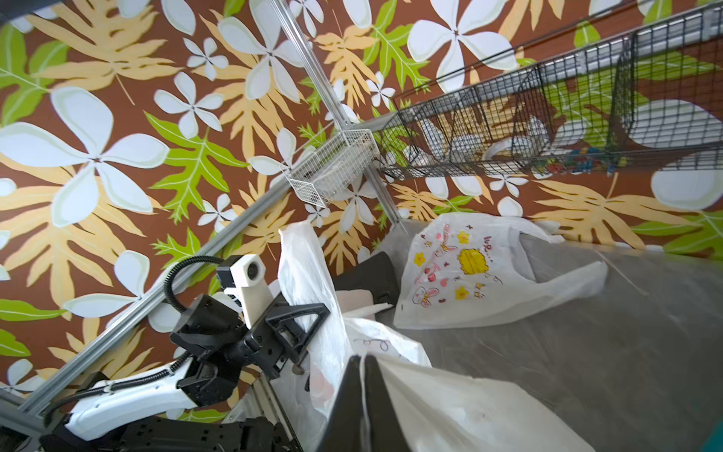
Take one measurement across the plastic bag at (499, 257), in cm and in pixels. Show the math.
Physical span: about 27.2 cm
Edge pixels: (498, 216), (501, 323)
Span in the image = sqrt((501 - 498)^2 + (323 - 216)^2) = 107 px
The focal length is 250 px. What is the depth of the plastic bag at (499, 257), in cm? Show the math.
Depth = focal length * physical span / span in the image = 250 * 27.2 / 107 = 63.6 cm
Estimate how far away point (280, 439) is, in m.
0.626
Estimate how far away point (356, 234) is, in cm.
100.7
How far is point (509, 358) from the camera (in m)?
0.495
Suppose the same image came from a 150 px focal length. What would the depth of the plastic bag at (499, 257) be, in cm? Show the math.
Depth = focal length * physical span / span in the image = 150 * 27.2 / 107 = 38.1 cm
